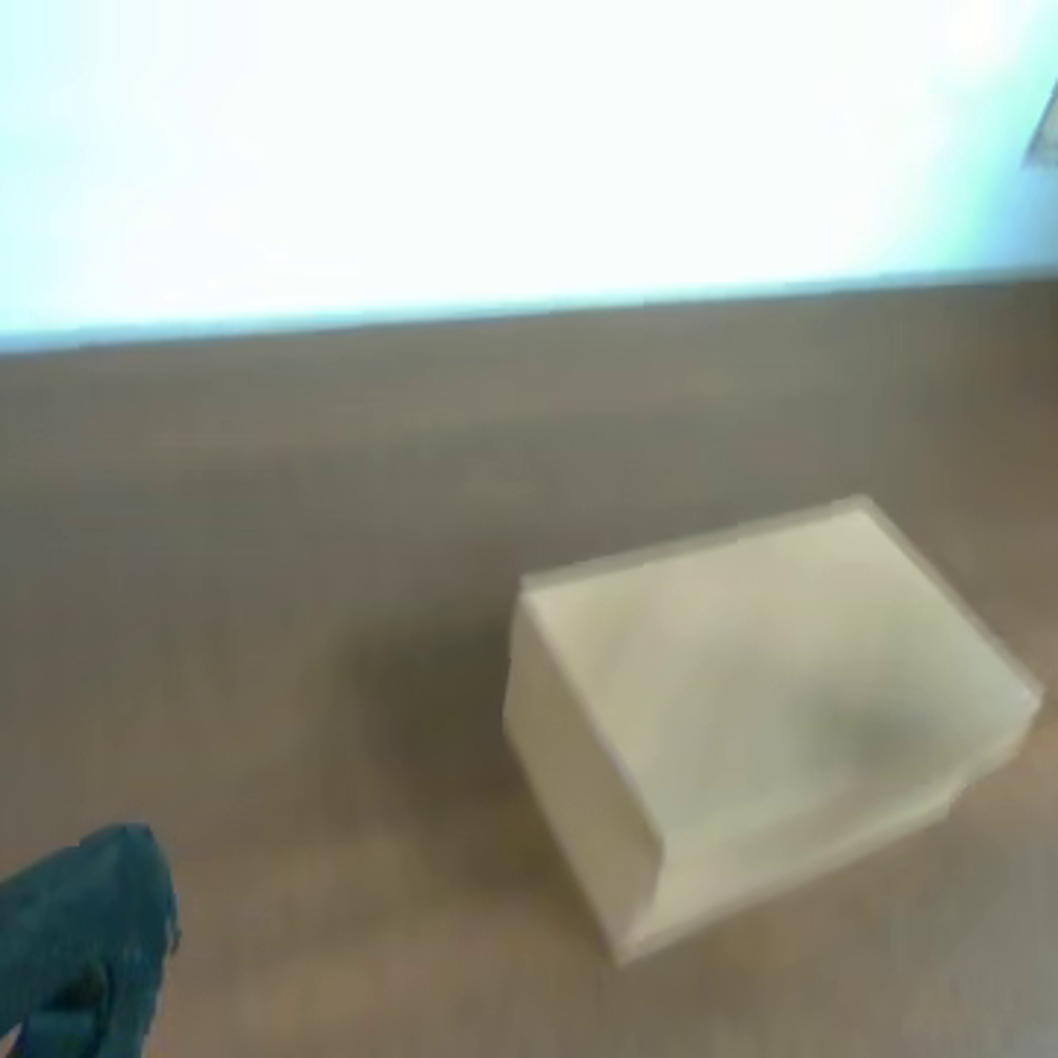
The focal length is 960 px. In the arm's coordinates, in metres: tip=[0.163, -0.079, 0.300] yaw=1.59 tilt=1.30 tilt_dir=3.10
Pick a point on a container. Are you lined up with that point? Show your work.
Container: at (765, 706)
Spot straight below the gripper: below the image
Offset right in the image ≈ 0.092 m
Offset up in the image ≈ 0.193 m
Image right, in the arm's axes = (cos(yaw), sin(yaw)) = (cos(1.59), sin(1.59)) = (-0.019, 1.000)
Image up, in the arm's axes = (-sin(yaw), cos(yaw)) = (-1.000, -0.019)
Move = offset right × image right + offset up × image up = 0.092 × (-0.019, 1.000) + 0.193 × (-1.000, -0.019) = (-0.195, 0.088) m
New position = tip + move = (0.163, -0.079) + (-0.195, 0.088) = (-0.032, 0.009) m
Length of the move = √((-0.195)² + 0.088²) = 0.214 m
Lined up (within 0.02 m)? 0.214 ≥ 0.02, so no
